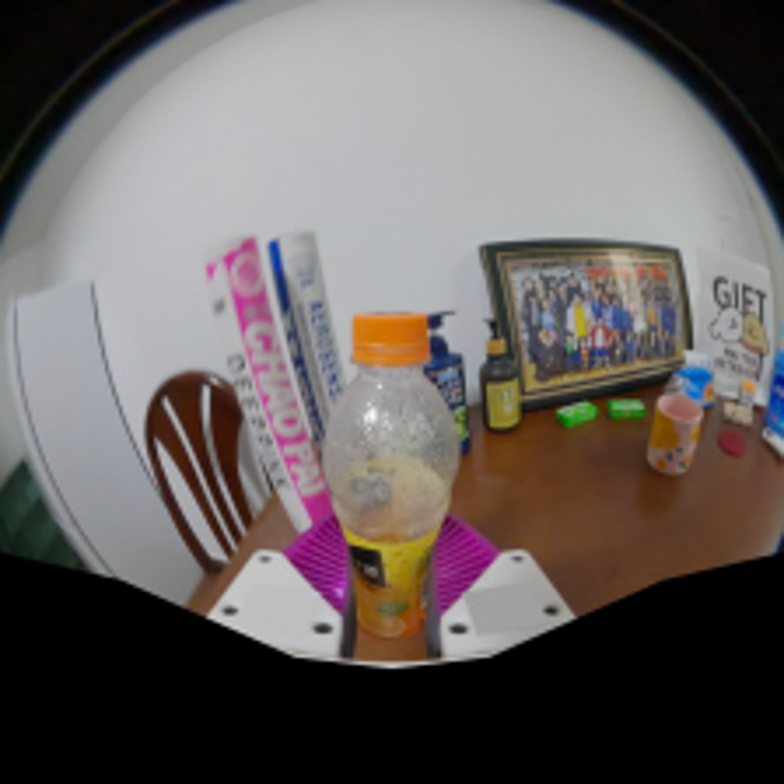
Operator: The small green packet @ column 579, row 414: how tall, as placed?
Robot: 2.6 centimetres
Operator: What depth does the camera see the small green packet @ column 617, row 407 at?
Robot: 48.0 centimetres
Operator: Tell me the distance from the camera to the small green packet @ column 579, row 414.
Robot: 50.5 centimetres
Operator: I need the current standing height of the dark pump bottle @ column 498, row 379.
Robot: 16.5 centimetres
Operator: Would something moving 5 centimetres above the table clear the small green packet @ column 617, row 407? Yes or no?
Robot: Yes
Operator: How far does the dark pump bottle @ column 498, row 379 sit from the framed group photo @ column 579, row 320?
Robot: 25.8 centimetres
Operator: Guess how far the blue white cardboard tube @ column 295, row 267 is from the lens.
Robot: 34.8 centimetres
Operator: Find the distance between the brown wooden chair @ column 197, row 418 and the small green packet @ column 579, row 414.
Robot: 82.9 centimetres
